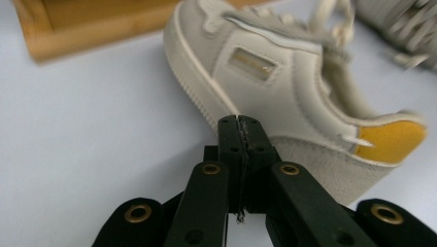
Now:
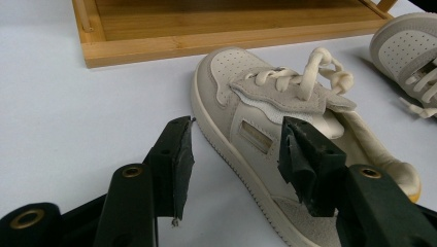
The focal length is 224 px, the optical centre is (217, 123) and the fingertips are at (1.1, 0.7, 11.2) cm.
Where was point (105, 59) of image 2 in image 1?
[55, 52]
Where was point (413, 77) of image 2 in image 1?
[399, 23]
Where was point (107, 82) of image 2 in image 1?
[61, 77]
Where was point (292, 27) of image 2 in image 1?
out of view
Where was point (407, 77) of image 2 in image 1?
[392, 23]
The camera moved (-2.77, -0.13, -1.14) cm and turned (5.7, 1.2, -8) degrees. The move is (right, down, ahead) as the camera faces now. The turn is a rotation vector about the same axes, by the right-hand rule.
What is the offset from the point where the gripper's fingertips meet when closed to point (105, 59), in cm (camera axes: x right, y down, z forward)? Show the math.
Match in image 1: (55, 52)
Lens distortion: small
Corrected for the turn = (55, 52) rotated by (-5.7, -1.2, 8) degrees = (63, 53)
Parallax in x = 63 - 105 = -42 px
Pixels from centre = 63 - 217 = -154 px
Depth = (focal length * move right - pixels from centre * move ahead) / parallax = (224 * (-2.77) - (-154) * (-1.14)) / (-42) = (-620.48 - 175.56) / (-42) = -796.04 / (-42) = 19.0 cm
Right of the camera = (x - centre x) * depth / focal length = (105 - 217) * 19.0 / 224 = -9.5 cm
Down from the camera = (y - centre y) * depth / focal length = (59 - 123) * 19.0 / 224 = -5.4 cm
Offset = (right, down, depth) - fingertips = (-9.5, -5.4, 19.0) - (1.1, 0.7, 11.2) = (-10.6, -6.1, 7.8) cm
Is that point where the fingertips would close? no
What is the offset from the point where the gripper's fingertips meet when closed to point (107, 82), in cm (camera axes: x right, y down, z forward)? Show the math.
Match in image 1: (61, 77)
Lens distortion: small
Corrected for the turn = (61, 77) rotated by (-5.7, -1.2, 8) degrees = (64, 78)
Parallax in x = 64 - 107 = -43 px
Pixels from centre = 64 - 217 = -153 px
Depth = (focal length * move right - pixels from centre * move ahead) / parallax = (224 * (-2.77) - (-153) * (-1.14)) / (-43) = (-620.48 - 174.42) / (-43) = -794.9 / (-43) = 18.5 cm
Right of the camera = (x - centre x) * depth / focal length = (107 - 217) * 18.5 / 224 = -9.1 cm
Down from the camera = (y - centre y) * depth / focal length = (82 - 123) * 18.5 / 224 = -3.4 cm
Offset = (right, down, depth) - fingertips = (-9.1, -3.4, 18.5) - (1.1, 0.7, 11.2) = (-10.2, -4.1, 7.3) cm
Is that point where the fingertips would close? no
